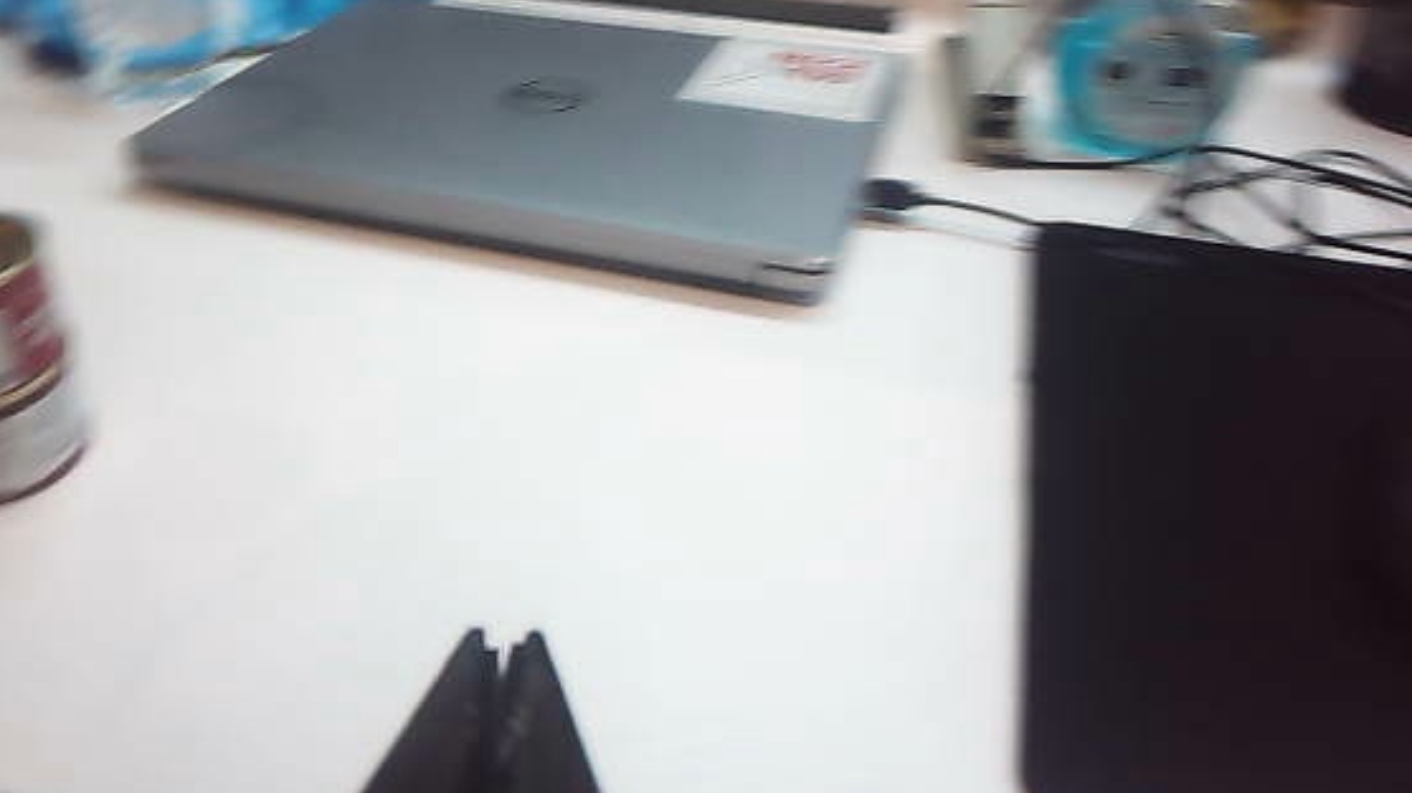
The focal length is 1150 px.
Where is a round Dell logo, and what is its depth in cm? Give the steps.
Location: (553, 95)
Opposite edges: (503, 95), (586, 95)
Apparent size = 586 - 503 = 83 px
True size ≈ 4.1 cm
Depth = focal length × true size / apparent size = 1150 × 4.1 / 83 = 56.8 cm
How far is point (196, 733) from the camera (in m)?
0.28
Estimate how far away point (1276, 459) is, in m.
0.36
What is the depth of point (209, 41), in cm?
62.1
